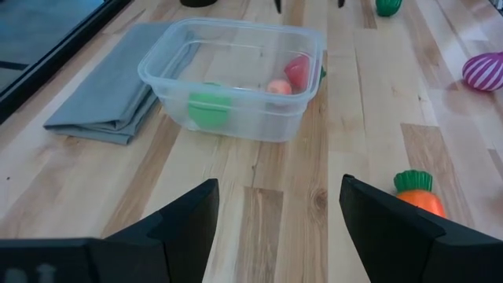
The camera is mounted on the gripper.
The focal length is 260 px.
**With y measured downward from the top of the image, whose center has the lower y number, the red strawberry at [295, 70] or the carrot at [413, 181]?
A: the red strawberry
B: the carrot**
A: the red strawberry

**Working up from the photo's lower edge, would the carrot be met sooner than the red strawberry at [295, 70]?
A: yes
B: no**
A: yes

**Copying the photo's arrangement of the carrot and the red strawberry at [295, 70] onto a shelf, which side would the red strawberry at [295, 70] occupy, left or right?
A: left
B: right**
A: left

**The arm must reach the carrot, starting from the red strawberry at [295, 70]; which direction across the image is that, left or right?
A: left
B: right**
B: right

